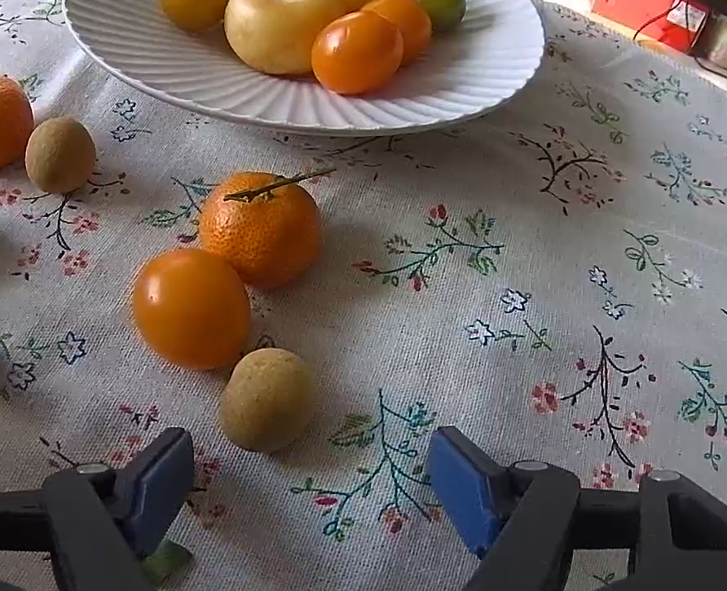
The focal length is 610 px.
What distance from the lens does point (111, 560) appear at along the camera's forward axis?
0.211 feet

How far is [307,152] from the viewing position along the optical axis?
0.725ft

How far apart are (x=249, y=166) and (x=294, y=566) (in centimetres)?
14.0

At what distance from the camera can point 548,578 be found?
0.07 meters

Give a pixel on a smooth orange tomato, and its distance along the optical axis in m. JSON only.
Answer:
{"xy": [192, 307], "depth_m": 0.155}

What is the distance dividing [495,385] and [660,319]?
0.08 meters

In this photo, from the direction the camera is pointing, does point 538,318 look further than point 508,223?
No

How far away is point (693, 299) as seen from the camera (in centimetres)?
21.9

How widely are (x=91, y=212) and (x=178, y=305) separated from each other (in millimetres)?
67

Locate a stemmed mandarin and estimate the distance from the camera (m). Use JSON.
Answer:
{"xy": [262, 228], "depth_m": 0.171}

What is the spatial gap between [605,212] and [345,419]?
14.4cm

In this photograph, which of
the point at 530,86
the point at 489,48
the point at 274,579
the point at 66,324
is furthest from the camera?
the point at 530,86

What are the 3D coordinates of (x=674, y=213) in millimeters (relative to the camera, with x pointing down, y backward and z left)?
(-36, -244, -139)

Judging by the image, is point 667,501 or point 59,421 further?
point 59,421

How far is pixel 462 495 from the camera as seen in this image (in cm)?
10.7

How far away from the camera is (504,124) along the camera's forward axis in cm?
24.8

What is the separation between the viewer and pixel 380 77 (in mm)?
213

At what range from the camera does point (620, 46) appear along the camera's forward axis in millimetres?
320

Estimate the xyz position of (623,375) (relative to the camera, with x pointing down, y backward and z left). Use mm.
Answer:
(26, -190, -88)
